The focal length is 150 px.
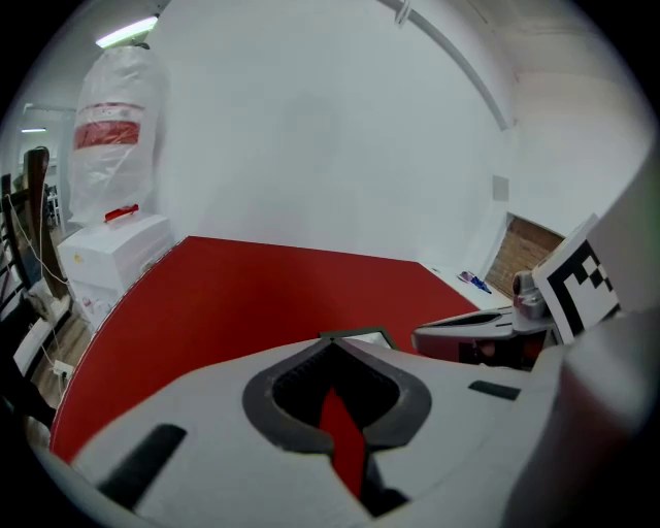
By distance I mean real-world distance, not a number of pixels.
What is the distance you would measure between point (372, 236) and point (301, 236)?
1.081 feet

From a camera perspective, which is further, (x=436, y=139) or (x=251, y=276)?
(x=436, y=139)

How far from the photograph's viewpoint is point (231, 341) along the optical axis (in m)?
0.215

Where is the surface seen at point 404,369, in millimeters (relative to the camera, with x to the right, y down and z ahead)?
(36, 52, 64)

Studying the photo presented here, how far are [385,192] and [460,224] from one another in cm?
68.9

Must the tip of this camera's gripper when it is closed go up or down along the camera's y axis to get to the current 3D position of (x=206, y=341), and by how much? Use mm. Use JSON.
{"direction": "down", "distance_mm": 73}

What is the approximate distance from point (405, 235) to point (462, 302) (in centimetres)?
42.8

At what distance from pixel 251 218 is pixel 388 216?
58.3 centimetres

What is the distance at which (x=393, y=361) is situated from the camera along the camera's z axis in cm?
7.3

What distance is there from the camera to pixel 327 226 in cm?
62.3

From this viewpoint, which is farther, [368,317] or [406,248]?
[406,248]

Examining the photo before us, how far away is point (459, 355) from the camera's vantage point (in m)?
0.096

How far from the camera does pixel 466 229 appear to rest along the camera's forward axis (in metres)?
0.910

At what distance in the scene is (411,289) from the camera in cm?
55.5

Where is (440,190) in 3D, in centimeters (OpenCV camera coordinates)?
(60.1, -40.2, 69.9)

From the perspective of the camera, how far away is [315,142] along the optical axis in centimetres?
45.9

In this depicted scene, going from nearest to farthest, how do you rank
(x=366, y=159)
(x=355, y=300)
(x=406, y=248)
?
(x=355, y=300) → (x=366, y=159) → (x=406, y=248)

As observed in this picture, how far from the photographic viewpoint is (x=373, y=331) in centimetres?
30.8

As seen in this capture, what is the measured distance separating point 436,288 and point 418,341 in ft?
2.066

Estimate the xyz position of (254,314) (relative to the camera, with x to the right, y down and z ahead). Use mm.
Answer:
(-151, 100, 282)

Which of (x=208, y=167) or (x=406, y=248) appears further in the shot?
(x=406, y=248)

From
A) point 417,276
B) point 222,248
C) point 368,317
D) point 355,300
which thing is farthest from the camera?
point 417,276

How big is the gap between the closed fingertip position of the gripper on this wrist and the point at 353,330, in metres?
0.209

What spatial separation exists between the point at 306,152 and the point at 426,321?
66.4cm

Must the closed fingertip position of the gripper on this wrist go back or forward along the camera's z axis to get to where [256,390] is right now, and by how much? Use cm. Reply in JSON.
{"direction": "back", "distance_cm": 6.1}

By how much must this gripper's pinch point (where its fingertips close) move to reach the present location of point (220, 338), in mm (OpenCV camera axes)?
(-190, 71, 102)

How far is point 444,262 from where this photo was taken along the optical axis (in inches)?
38.64
